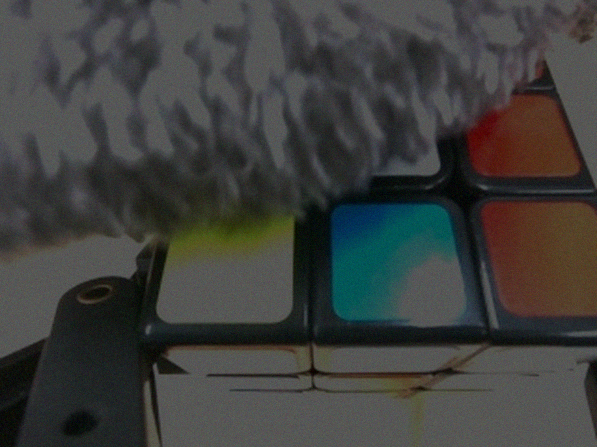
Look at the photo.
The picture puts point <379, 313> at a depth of 6 cm.
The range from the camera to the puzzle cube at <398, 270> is 6 cm.
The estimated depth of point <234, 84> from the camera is 6 cm.
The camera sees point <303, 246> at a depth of 7 cm.
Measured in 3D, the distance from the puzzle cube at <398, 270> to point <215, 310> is 3 cm.
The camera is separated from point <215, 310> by 6 cm.
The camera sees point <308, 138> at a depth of 7 cm.
